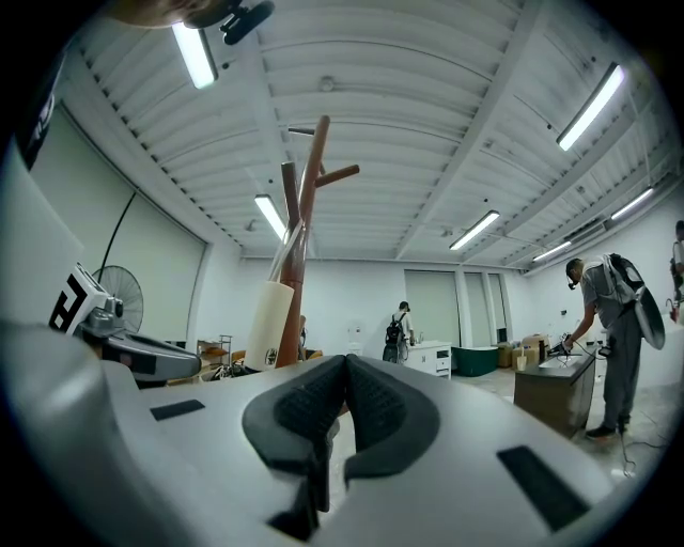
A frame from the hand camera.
Euclidean the point at (453, 192)–the handle at (279, 262) (meters) = 3.3
the handle at (279, 262) distance from lens (meters) = 0.2
d(the point at (387, 133), the point at (415, 305)) (meters) = 4.3
lens-to-point at (347, 219) distance (meters) = 3.4
direct distance the point at (197, 246)–the point at (313, 315) (meters) = 3.6
front-most of the point at (455, 275), the point at (453, 192) = point at (453, 192)
nearer to lens (the point at (387, 133) / the point at (313, 315)) = point at (387, 133)
lens-to-point at (197, 246) distance (meters) = 3.2
